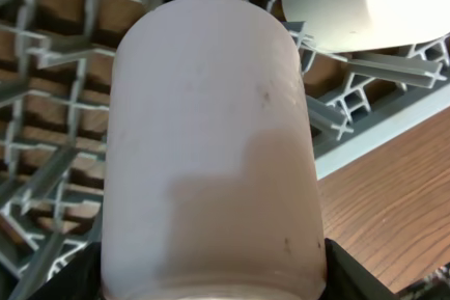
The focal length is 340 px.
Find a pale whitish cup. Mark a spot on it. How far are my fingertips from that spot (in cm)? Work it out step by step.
Where the fingertips would meet: at (204, 271), depth ≈ 9.5 cm
Pale whitish cup: at (214, 258), depth ≈ 7.1 cm
Forward = object depth - fingertip depth = 7.1 - 9.5 = -2.4 cm
Right of the fingertips ≈ 0.2 cm
Down from the fingertips ≈ -1.1 cm
Straight-line distance = sqrt(forward^2 + right^2 + down^2) = sqrt((-2.4)^2 + 0.2^2 + (-1.1)^2) = 2.6 cm
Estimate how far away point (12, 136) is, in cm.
23.4
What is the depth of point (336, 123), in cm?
18.9
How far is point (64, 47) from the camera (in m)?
0.168
